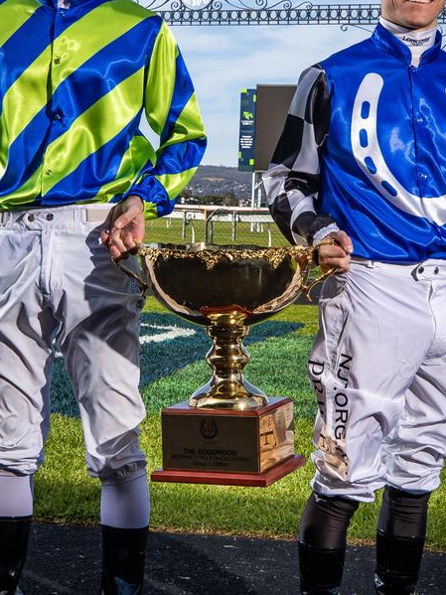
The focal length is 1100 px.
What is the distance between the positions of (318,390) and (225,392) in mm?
272

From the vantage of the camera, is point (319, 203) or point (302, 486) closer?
point (319, 203)

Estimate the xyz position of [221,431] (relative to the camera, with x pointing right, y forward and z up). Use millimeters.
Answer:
(-5, 2786, -338)

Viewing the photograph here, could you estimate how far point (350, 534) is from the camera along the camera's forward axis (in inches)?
179

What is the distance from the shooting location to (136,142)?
3.10m

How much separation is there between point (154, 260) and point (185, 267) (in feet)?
0.30

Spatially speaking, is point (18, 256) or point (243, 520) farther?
point (243, 520)

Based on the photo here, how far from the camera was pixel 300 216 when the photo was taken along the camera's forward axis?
2.95 meters

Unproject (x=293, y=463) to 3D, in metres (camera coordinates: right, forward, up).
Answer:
(0.19, 2.96, -0.44)

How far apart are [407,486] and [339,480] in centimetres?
30

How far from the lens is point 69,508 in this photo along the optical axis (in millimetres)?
4774

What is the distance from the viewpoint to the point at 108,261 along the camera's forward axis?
2.97 meters

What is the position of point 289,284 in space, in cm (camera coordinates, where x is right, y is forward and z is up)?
(17, 285, 3)

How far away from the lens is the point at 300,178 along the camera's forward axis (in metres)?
3.04

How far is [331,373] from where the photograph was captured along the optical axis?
2918 millimetres

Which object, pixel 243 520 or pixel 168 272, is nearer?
pixel 168 272

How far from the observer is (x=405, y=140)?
2897 millimetres

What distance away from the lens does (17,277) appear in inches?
116

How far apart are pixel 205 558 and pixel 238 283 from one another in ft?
5.71

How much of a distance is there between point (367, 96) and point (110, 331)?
93cm

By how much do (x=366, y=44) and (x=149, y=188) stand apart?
2.37ft
